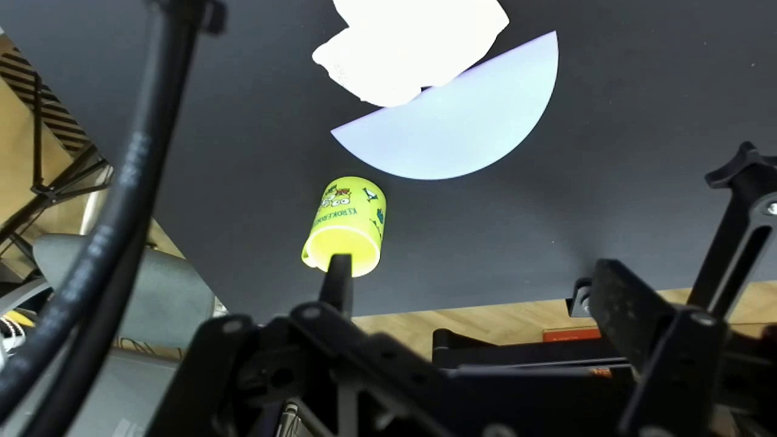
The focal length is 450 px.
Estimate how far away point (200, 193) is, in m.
0.61
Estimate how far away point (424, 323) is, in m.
2.02
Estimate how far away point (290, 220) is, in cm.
62.7
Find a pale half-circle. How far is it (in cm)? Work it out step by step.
Position in the image: (433, 138)
Opposite edges: (371, 165), (554, 83)
Span in the image = sqrt((554 - 371)^2 + (165 - 83)^2) = 201 px
True span: about 22.5 cm
Depth = focal length * true span / span in the image = 450 * 22.5 / 201 = 50.4 cm
